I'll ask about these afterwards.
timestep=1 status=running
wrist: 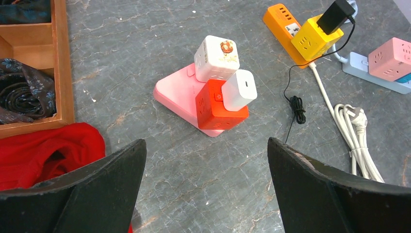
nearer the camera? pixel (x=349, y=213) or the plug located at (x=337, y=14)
pixel (x=349, y=213)
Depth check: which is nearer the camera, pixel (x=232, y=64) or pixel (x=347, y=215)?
pixel (x=347, y=215)
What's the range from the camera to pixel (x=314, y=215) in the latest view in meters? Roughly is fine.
about 0.08 metres
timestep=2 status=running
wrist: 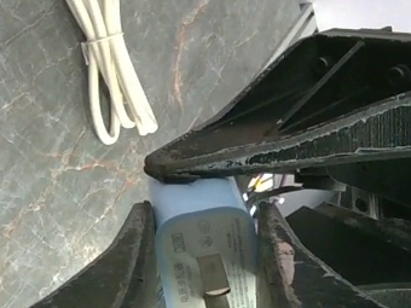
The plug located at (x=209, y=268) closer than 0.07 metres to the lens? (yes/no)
no
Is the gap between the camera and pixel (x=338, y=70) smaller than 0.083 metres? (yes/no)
no
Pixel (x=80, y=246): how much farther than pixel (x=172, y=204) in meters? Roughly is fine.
about 0.25 metres
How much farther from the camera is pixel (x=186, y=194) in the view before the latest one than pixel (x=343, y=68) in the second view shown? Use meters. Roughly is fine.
0.17 metres
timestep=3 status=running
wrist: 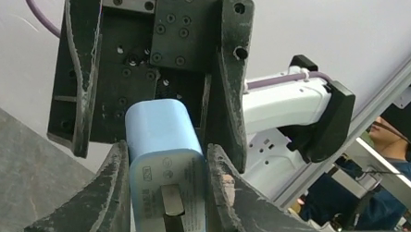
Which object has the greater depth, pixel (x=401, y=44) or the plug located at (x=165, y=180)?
pixel (x=401, y=44)
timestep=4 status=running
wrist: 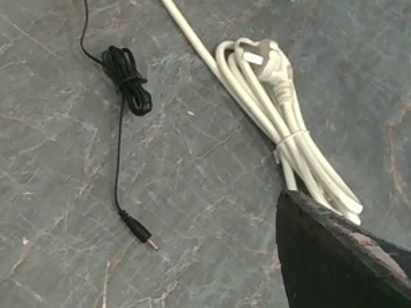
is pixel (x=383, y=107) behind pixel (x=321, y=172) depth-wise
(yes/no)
yes
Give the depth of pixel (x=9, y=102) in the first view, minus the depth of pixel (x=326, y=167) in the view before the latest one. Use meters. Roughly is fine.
-0.60 metres
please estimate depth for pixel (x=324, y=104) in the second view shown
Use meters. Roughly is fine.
about 0.16 metres
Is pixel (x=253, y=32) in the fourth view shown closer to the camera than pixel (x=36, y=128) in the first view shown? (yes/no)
no
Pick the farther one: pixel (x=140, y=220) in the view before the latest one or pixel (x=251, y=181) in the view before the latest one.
pixel (x=251, y=181) in the view before the latest one
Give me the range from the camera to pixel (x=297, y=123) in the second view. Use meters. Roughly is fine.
about 0.16 metres
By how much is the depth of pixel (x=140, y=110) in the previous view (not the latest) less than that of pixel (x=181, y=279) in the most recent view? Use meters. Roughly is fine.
0.24 metres
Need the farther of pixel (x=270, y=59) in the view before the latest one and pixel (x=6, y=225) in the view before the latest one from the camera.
pixel (x=270, y=59) in the view before the latest one
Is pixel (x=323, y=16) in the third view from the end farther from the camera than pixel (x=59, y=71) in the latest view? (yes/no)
yes
